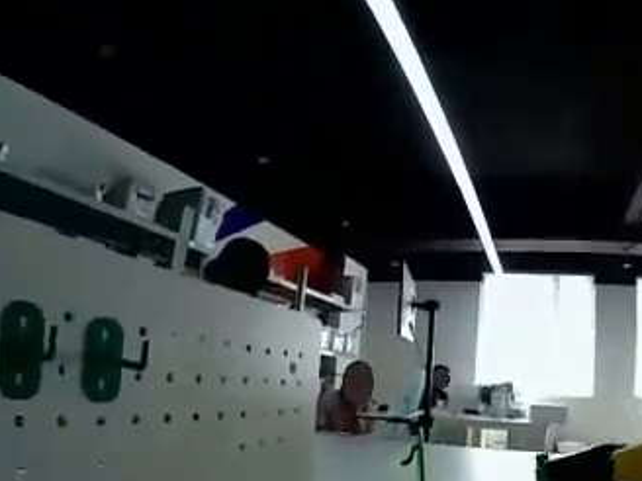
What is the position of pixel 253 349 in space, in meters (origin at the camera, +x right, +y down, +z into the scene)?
(-0.054, 0.082, 0.314)

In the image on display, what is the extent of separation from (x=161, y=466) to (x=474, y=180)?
3957mm

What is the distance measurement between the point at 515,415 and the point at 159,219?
10.858ft

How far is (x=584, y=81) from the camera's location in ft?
6.98

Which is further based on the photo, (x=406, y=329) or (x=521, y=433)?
(x=521, y=433)

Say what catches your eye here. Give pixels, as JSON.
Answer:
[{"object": "thin green hook assembly", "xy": [423, 454]}]

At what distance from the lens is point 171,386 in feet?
0.78

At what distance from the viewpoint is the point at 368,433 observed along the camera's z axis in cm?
196.5

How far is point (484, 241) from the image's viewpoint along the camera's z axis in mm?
4324

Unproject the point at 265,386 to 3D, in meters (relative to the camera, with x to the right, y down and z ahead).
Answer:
(-0.048, 0.115, 0.321)

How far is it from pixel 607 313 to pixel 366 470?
4.71m

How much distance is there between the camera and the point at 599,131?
8.354 ft

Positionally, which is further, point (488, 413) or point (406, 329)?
point (488, 413)

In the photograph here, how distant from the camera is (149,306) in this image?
231 mm

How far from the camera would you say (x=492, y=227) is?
4629 mm

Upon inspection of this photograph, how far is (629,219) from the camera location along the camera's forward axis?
3.66 meters

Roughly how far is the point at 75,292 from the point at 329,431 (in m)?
2.03

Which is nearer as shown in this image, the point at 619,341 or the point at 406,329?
the point at 406,329
